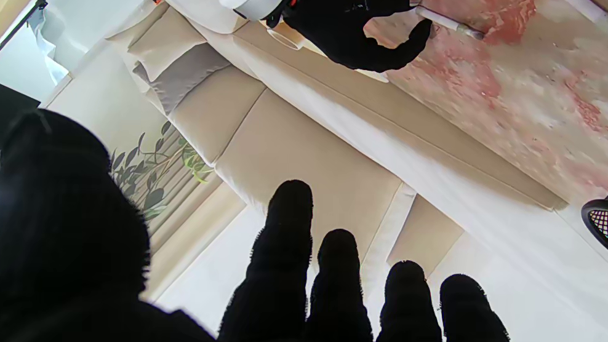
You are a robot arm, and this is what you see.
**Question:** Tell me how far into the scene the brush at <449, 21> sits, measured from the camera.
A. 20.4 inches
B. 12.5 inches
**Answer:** B.

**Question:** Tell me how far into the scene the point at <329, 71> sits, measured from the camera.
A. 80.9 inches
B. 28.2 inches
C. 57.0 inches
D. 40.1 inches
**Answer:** B.

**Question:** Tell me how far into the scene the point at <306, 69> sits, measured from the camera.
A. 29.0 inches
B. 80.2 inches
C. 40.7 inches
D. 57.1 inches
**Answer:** A.

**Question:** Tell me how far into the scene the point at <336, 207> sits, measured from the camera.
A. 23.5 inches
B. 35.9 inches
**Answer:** A.

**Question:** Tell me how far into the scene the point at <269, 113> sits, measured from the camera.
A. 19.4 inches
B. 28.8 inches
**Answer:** B.

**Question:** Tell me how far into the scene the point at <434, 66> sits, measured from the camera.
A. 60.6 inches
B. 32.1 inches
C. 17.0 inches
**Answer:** C.

